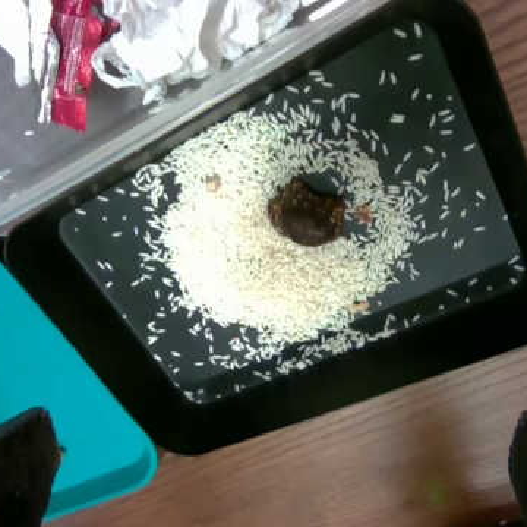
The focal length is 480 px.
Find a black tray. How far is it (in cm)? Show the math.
Location: (472, 331)
Edge pixels: (51, 317), (522, 151)
Apparent span = √((522 - 51)² + (317 - 151)²) = 499 px
True span ≈ 28.0 cm
Depth = focal length × true span / apparent span = 480 × 28.0 / 499 = 26.9 cm
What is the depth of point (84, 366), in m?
0.349
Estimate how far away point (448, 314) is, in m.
0.297
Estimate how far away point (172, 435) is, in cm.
33.2
